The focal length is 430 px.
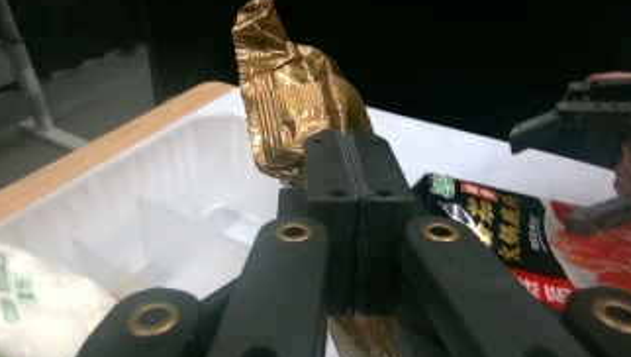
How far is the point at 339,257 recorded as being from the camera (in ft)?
0.287

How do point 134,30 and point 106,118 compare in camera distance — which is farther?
point 134,30

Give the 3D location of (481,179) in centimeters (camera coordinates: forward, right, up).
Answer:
(44.4, 17.3, -0.1)

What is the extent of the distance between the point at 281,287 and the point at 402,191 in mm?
36

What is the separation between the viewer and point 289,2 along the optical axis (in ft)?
3.634

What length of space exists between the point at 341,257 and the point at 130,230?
0.271m

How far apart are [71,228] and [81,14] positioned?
2373 millimetres

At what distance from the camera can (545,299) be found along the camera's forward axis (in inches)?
11.16

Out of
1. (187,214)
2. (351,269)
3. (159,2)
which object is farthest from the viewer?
(159,2)

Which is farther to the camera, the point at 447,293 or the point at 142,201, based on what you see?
the point at 142,201

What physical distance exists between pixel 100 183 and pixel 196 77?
4.302 ft

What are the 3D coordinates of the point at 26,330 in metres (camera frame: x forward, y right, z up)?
(0.174, -0.119, -0.063)

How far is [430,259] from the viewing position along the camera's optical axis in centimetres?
7.0

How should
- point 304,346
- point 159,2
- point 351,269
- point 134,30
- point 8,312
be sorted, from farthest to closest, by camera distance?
point 134,30 → point 159,2 → point 8,312 → point 351,269 → point 304,346

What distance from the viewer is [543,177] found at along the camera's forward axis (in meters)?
0.449

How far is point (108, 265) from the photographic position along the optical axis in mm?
251

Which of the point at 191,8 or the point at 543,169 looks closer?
the point at 543,169

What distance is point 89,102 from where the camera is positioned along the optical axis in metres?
1.986

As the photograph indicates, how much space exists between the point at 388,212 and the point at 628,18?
855 mm

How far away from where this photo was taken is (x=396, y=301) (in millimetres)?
87

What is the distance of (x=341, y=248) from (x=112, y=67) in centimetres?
258.4

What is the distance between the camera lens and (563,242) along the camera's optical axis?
335mm

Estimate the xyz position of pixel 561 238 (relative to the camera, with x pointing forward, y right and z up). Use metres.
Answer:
(0.339, 0.197, -0.048)
